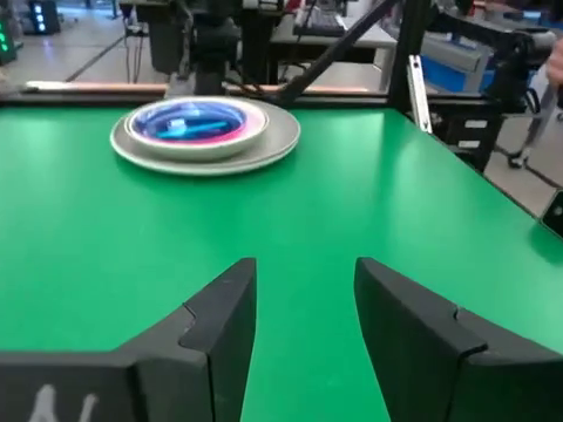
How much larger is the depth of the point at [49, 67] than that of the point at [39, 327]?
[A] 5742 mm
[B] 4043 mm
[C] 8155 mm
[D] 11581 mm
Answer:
[B]
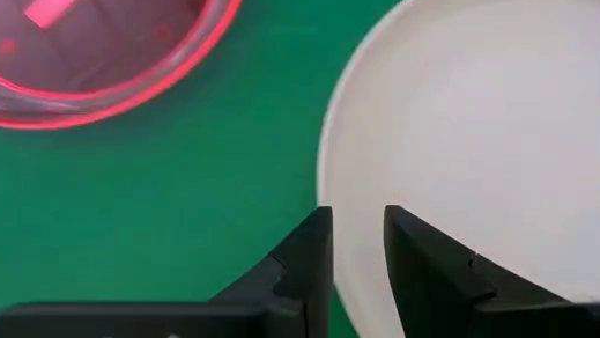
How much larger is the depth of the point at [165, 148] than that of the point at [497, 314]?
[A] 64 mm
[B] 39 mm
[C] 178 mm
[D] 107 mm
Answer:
[D]
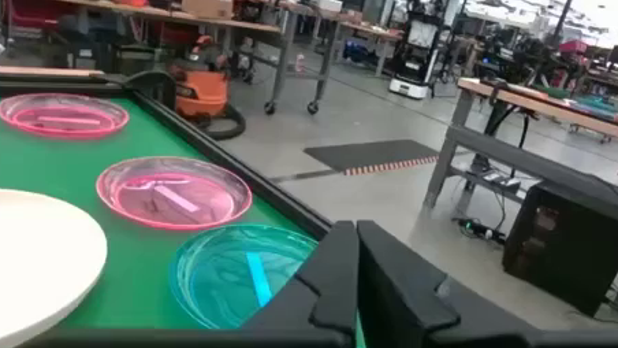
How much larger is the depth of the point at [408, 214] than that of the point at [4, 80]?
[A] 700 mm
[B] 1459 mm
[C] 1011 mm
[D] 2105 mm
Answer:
[D]
